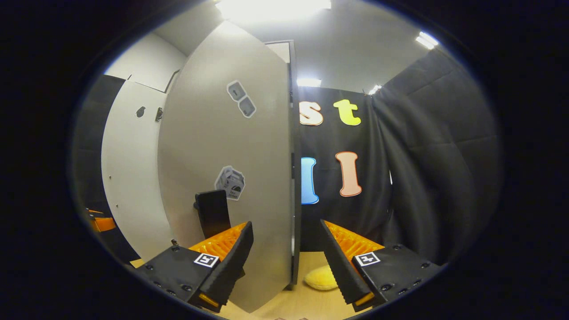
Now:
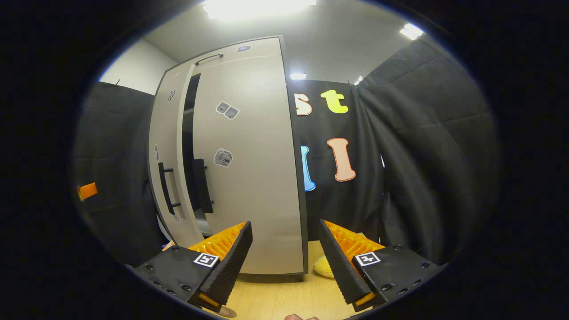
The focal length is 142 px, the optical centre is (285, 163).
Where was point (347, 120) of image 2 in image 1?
[359, 133]
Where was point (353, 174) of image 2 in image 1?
[359, 190]
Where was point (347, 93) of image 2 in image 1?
[361, 103]
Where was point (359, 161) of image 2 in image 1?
[366, 177]
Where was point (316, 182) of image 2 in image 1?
[320, 195]
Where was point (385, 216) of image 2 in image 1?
[385, 234]
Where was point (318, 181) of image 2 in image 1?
[322, 195]
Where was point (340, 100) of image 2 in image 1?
[353, 111]
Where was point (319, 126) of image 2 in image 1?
[329, 138]
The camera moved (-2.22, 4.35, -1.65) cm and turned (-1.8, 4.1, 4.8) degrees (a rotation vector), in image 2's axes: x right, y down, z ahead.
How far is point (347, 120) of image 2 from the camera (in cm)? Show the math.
Same point in image 1: (359, 133)
Lens distortion: too large to triangulate
Estimated depth ≈ 86.8 cm
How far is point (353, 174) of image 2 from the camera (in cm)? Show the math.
Same point in image 1: (359, 190)
Lens distortion: too large to triangulate
Estimated depth ≈ 79.4 cm
